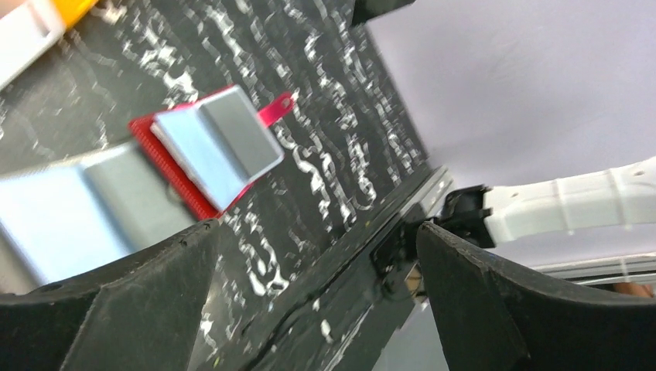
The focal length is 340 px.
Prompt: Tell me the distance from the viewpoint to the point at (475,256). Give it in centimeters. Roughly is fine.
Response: 10

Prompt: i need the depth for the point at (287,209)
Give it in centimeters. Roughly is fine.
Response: 39

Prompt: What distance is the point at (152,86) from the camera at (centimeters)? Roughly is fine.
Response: 32

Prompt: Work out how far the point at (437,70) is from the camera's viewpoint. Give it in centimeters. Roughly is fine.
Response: 68

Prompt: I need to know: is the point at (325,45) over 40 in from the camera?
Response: Nope.

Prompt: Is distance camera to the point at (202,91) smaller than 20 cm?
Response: Nope.

